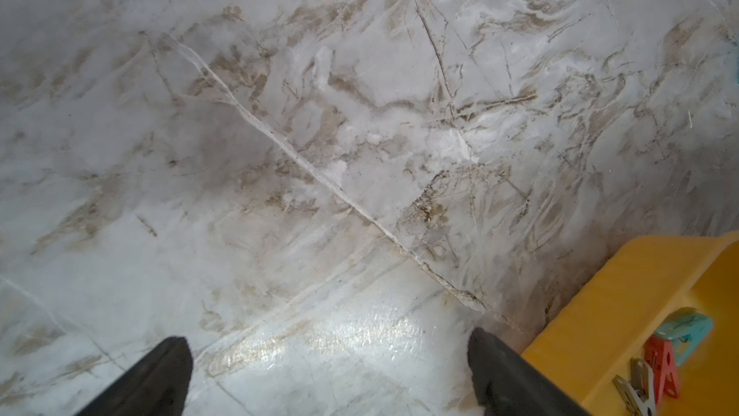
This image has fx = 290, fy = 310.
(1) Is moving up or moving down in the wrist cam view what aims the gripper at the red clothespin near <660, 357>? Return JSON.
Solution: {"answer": "down"}
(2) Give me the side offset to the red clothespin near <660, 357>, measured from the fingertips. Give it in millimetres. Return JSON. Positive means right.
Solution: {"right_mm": 291}
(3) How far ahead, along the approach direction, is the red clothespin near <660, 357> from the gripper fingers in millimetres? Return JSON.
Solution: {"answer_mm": 103}
